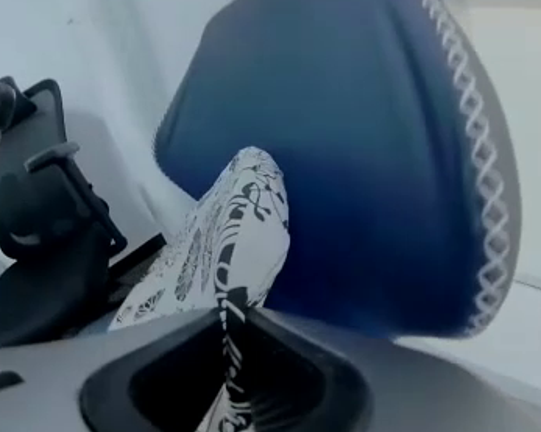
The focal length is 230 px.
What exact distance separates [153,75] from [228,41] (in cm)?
72.4

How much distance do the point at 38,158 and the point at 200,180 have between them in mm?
353

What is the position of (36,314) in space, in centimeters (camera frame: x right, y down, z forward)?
(-54.4, 25.5, 38.3)

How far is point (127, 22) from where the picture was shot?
59.3 cm

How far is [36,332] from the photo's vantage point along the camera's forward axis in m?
0.356

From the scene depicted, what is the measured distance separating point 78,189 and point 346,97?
64.5 cm

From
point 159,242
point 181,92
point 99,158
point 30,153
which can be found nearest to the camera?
point 181,92

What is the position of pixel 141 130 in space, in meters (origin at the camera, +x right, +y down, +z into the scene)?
(-0.379, -0.254, 0.603)

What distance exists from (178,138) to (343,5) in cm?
29.4

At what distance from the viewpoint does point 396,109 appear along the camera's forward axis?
0.389ft

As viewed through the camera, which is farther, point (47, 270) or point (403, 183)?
point (47, 270)

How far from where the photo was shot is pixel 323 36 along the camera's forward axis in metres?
0.146

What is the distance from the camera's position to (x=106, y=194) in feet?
3.280

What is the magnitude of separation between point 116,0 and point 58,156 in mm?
692

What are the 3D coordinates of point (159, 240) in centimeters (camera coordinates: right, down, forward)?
(-62.0, 15.0, 123.8)

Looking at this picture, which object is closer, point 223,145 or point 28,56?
point 223,145

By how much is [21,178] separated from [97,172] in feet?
1.266

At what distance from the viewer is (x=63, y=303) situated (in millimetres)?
406

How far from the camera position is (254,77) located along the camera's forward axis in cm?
20.9

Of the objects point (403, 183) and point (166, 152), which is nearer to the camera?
point (403, 183)

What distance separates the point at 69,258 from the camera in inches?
21.34

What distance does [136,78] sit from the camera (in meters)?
0.703

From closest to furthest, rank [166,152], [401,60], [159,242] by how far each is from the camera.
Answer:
[401,60] → [166,152] → [159,242]
